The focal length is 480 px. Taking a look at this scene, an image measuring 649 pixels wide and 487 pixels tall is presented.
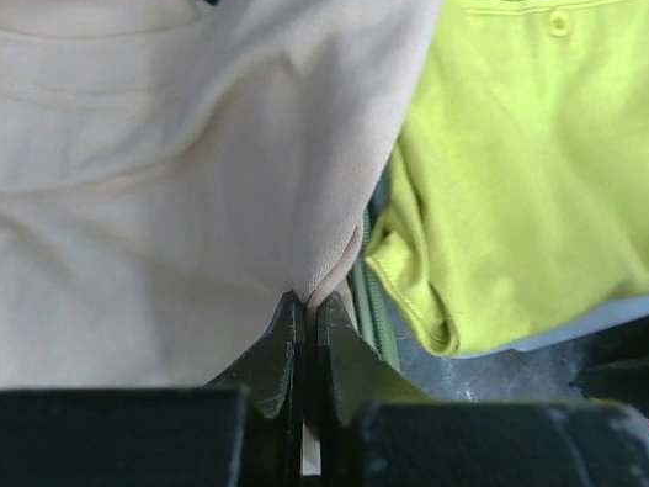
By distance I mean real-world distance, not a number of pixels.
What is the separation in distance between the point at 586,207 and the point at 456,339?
0.117m

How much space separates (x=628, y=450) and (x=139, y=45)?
8.38 inches

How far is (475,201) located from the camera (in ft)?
0.731

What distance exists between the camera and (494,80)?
25.0 cm

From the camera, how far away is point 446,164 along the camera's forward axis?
0.217 m

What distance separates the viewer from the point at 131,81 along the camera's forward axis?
195 mm

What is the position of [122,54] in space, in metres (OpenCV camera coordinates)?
(-0.083, -0.077, 0.195)

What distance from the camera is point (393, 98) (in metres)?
0.139

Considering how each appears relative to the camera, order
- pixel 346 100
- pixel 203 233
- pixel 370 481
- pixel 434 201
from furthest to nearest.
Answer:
1. pixel 434 201
2. pixel 203 233
3. pixel 346 100
4. pixel 370 481

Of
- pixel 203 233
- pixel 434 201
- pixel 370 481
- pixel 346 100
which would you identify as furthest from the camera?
pixel 434 201

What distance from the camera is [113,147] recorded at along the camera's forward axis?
0.189 m

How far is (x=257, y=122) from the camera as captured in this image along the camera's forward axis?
0.161 metres

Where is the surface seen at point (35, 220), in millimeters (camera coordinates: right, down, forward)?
(-116, -9, 190)

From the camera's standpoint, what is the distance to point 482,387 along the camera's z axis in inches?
14.05

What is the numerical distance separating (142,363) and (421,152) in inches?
5.63

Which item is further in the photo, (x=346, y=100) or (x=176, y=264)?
(x=176, y=264)

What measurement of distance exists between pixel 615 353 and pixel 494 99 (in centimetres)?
27.7

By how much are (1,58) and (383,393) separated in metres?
0.204

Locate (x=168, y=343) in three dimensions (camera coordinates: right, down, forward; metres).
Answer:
(-0.061, 0.039, 0.188)

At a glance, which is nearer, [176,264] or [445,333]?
[176,264]

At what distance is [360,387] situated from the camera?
0.078 metres

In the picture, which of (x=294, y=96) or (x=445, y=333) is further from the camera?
(x=445, y=333)

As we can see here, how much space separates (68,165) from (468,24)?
0.201 meters
